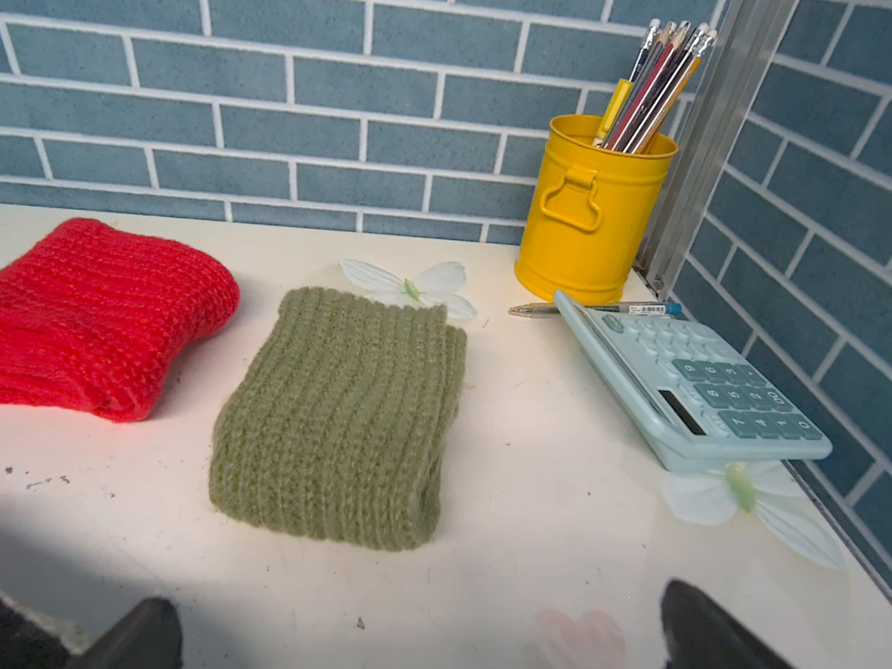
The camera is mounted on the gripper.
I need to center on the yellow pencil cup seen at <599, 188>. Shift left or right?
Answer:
Right
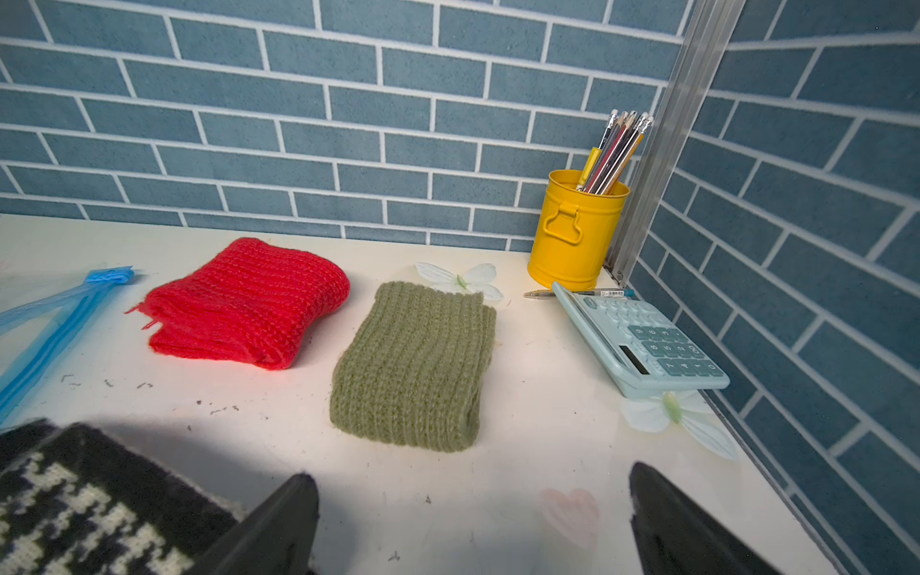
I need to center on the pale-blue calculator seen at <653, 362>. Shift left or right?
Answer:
Right
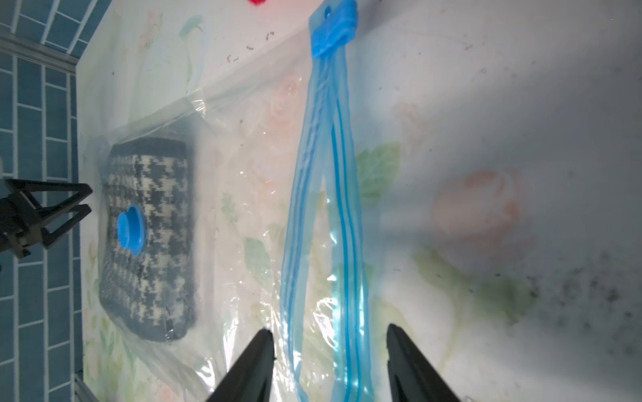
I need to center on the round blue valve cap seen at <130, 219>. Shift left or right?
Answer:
Left
